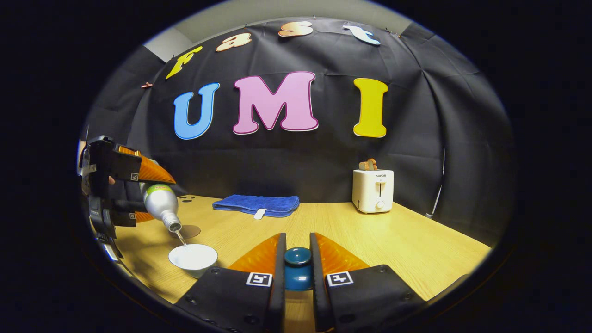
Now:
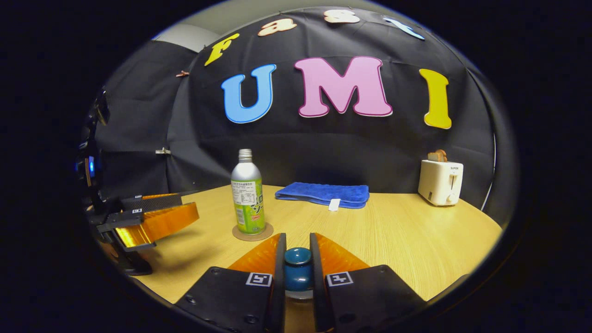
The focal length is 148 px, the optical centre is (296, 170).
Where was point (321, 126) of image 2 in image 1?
[252, 142]
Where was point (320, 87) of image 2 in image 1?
[252, 105]
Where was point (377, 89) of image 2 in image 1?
[305, 104]
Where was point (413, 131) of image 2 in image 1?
[341, 142]
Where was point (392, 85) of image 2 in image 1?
[322, 98]
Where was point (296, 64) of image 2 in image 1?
[236, 82]
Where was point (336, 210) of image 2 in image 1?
[261, 218]
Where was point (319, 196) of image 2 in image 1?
[249, 206]
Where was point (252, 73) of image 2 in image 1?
[199, 91]
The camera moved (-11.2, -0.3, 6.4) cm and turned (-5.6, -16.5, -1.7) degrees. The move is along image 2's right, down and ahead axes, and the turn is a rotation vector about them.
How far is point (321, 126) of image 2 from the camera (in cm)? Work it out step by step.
Same point in image 1: (252, 142)
Lens distortion: too large to triangulate
Depth ≈ 58.0 cm
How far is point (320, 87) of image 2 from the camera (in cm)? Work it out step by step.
Same point in image 1: (252, 105)
Lens distortion: too large to triangulate
Depth ≈ 51.1 cm
